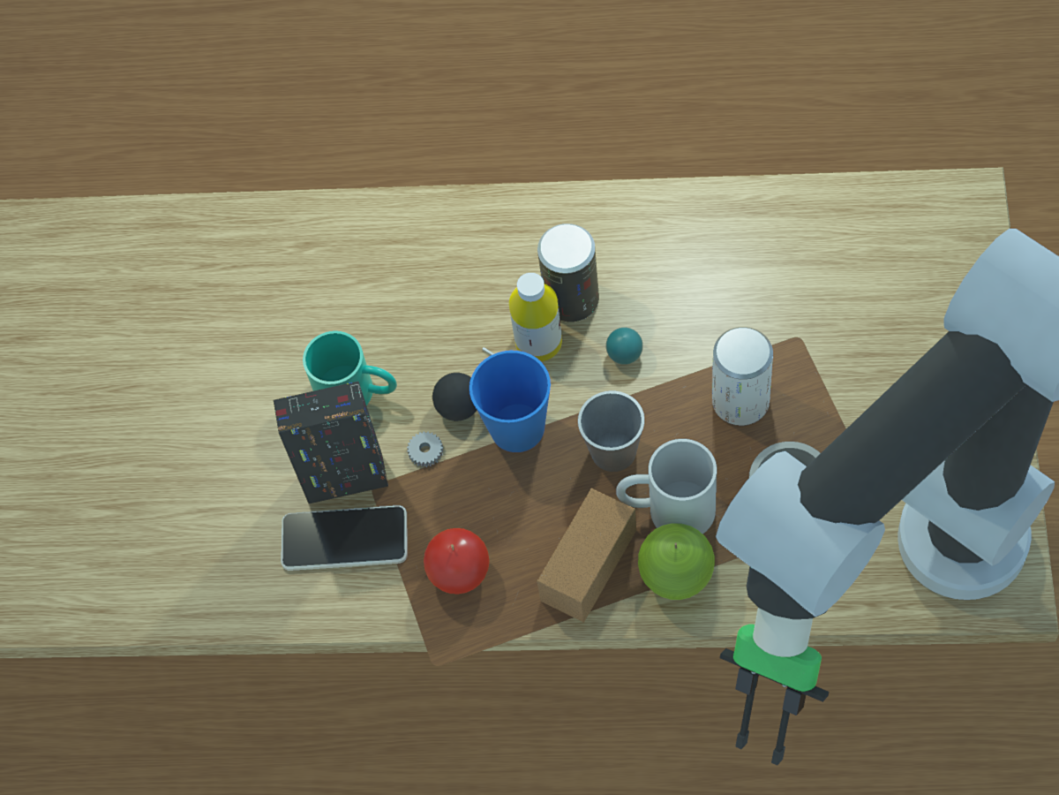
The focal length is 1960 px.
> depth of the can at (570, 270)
The estimated depth of the can at (570, 270) from the camera is 2.23 m.
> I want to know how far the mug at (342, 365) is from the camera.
In this image, the depth of the mug at (342, 365) is roughly 2.33 m.
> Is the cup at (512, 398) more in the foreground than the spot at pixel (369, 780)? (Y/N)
Y
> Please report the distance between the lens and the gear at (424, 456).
Looking through the camera, the gear at (424, 456) is about 2.26 m away.
